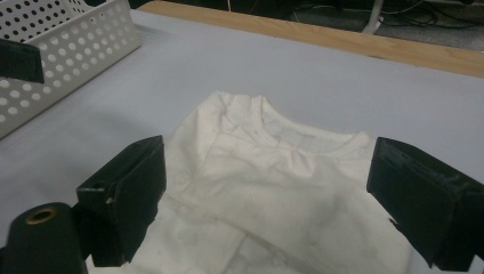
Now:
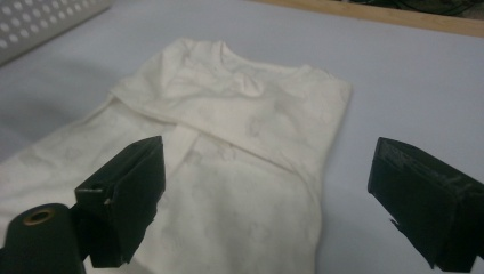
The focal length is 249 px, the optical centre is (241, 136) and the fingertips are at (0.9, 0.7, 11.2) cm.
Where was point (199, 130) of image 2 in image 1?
[246, 231]
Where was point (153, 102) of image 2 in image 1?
[191, 186]
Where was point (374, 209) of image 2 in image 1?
out of view
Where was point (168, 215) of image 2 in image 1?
out of view
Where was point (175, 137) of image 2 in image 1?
[218, 235]
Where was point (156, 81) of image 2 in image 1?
[193, 151]
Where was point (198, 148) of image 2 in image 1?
[244, 252]
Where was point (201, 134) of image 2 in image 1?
[248, 234]
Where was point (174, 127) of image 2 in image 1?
[216, 221]
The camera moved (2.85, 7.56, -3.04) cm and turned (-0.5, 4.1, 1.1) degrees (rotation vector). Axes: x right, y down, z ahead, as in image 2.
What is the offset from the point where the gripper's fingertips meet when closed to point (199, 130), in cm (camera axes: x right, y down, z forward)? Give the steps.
Match in image 1: (246, 231)
Lens distortion: small
With the camera's turn undone = (246, 231) rotated by (0.5, -4.1, -1.1) degrees = (230, 229)
Shift in y = 229 - 130 = 99 px
Pixels from centre = 229 - 136 = 93 px
Depth = (focal length * move down - pixels from centre * move ahead) / shift = (249 * 7.56 - 93 * (-3.04)) / 99 = (1882.44 - (-282.72)) / 99 = 2165.16 / 99 = 21.9 cm
Right of the camera = (x - centre x) * depth / focal length = (199 - 241) * 21.9 / 249 = -3.7 cm
Down from the camera = (y - centre y) * depth / focal length = (130 - 136) * 21.9 / 249 = -0.5 cm
From the fingertips = (right, down, depth) - fingertips = (-3.7, -0.5, 21.9) - (0.9, 0.7, 11.2) = (-4.6, -1.2, 10.7) cm
Between the fingers? no
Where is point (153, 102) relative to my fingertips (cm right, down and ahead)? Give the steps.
Match in image 1: (191, 186)
Lens distortion: small
With the camera's turn undone = (191, 186) rotated by (0.5, -4.1, -1.1) degrees = (173, 186)
Shift in y = 186 - 102 = 84 px
Pixels from centre = 186 - 136 = 50 px
Depth = (focal length * move down - pixels from centre * move ahead) / shift = (249 * 7.56 - 50 * (-3.04)) / 84 = (1882.44 - (-152)) / 84 = 2034.44 / 84 = 24.2 cm
Right of the camera = (x - centre x) * depth / focal length = (153 - 241) * 24.2 / 249 = -8.6 cm
Down from the camera = (y - centre y) * depth / focal length = (102 - 136) * 24.2 / 249 = -3.3 cm
From the fingertips = (right, down, depth) - fingertips = (-8.6, -3.3, 24.2) - (0.9, 0.7, 11.2) = (-9.5, -4.0, 13.0) cm
Between the fingers? no
